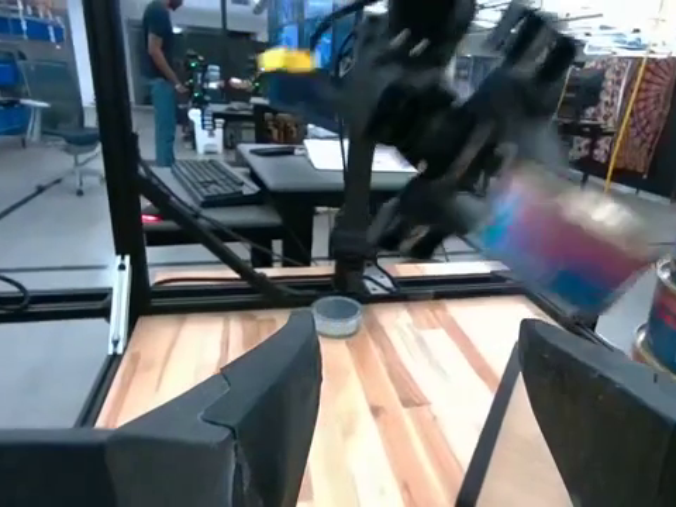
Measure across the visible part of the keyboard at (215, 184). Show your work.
Actual size: about 19.5 cm
Opposite edges: (180, 184), (252, 184)
Size in pixels = 252 - 180 = 72 px
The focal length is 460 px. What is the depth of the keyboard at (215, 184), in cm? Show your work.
Distance = focal length * actual size / size in pixels = 460 * 19.5 / 72 = 124.6 cm
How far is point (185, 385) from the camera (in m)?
0.598
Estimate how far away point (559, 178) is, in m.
0.244
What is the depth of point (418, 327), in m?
0.789
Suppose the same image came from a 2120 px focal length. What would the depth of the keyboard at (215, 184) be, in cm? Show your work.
Distance = focal length * actual size / size in pixels = 2120 * 19.5 / 72 = 574.2 cm
